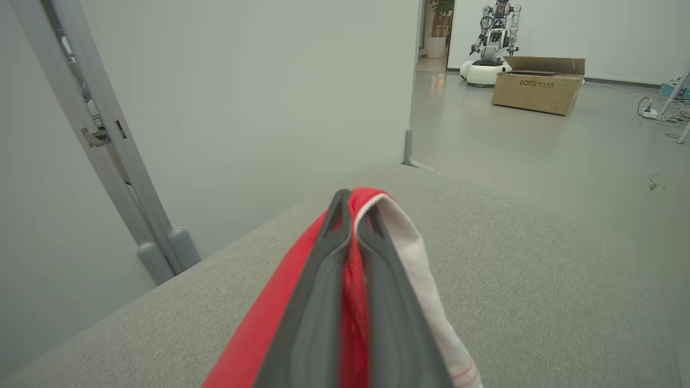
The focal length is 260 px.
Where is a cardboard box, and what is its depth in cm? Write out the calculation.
Position in the image: (540, 85)
Endpoints: (534, 110), (543, 57)
Apparent size = √((543 − 534)² + (110 − 57)²) = 54 px
Real size ≈ 42.9 cm
Depth = focal length × real size ÷ apparent size = 260 × 42.9 ÷ 54 = 206.6 cm
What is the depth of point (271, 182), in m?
0.772
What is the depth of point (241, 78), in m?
0.614
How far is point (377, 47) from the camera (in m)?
0.896
